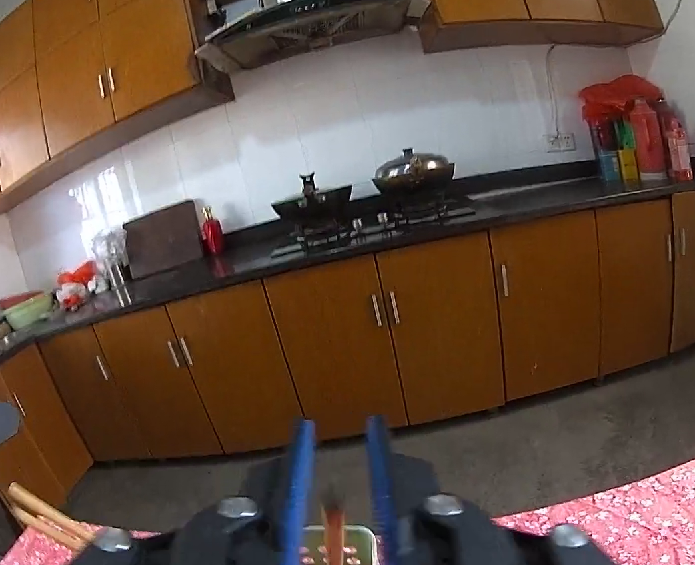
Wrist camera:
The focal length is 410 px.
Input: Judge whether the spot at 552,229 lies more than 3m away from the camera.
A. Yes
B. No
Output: B
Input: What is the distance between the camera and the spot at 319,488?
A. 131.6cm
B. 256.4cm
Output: A
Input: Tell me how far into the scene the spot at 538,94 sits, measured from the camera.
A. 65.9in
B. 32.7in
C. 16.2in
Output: A
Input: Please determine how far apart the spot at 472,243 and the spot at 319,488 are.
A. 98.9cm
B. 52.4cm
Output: A
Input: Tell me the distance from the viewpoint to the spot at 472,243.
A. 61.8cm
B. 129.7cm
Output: B
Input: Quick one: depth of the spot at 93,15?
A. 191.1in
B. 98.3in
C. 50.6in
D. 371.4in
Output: C
